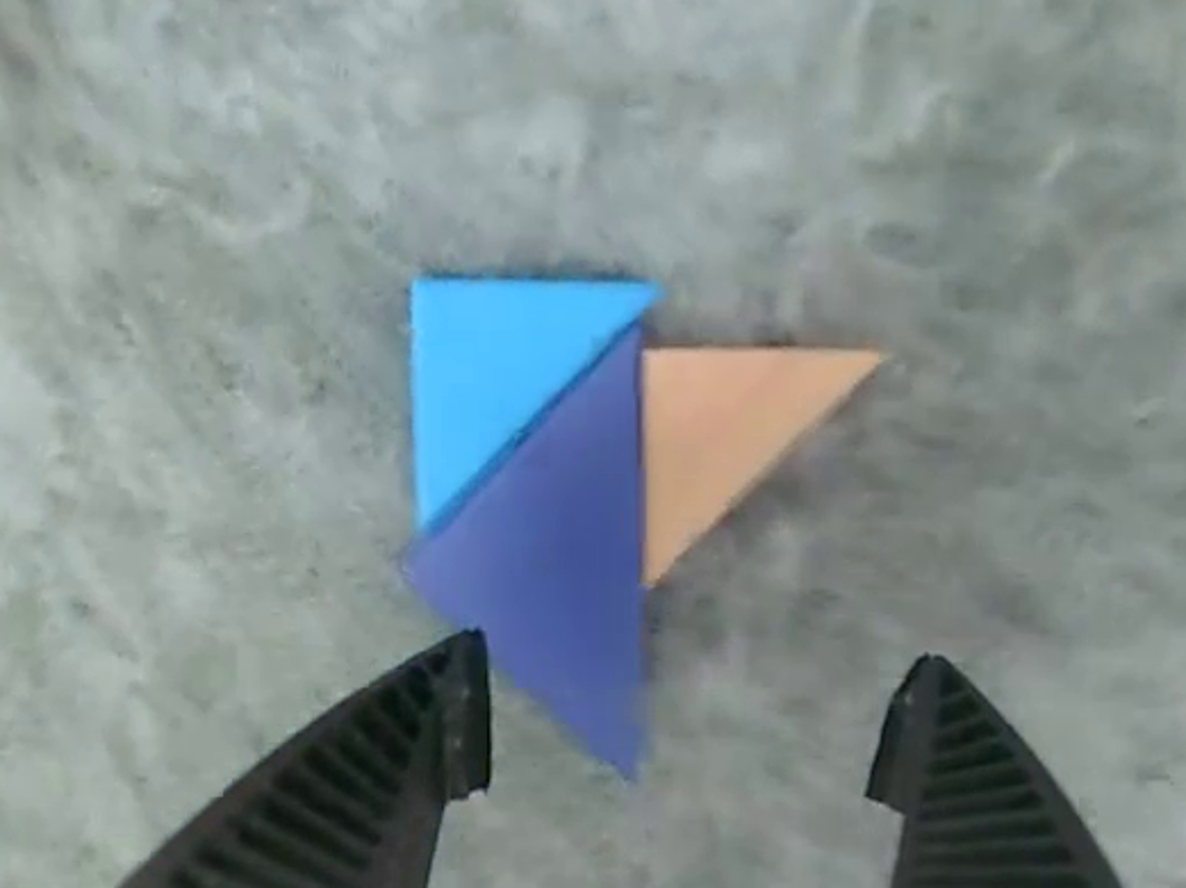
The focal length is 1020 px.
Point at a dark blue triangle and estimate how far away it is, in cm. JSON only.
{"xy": [533, 563], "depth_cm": 14.8}
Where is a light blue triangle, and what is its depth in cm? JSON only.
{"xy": [497, 347], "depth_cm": 14.1}
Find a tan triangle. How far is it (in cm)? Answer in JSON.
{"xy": [729, 408], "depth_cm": 14.6}
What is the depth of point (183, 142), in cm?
13.8
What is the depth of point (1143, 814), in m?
0.18
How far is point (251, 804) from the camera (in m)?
0.09
